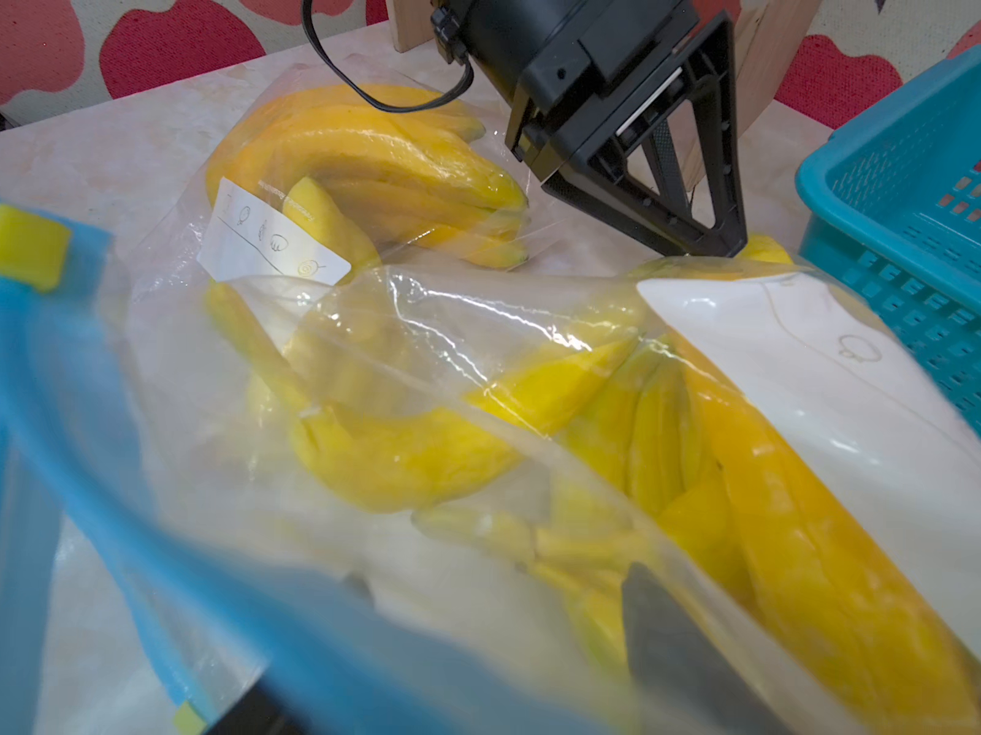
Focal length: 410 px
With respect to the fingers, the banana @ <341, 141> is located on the left.
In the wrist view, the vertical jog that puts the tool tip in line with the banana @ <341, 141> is 8.4 cm up.
